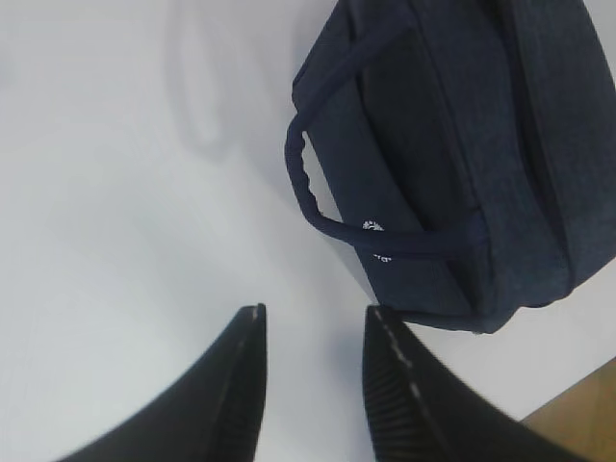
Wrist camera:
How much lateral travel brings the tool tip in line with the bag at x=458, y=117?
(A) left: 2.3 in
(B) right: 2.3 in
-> (B) right: 2.3 in
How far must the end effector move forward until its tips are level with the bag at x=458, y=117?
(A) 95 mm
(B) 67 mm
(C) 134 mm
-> (A) 95 mm
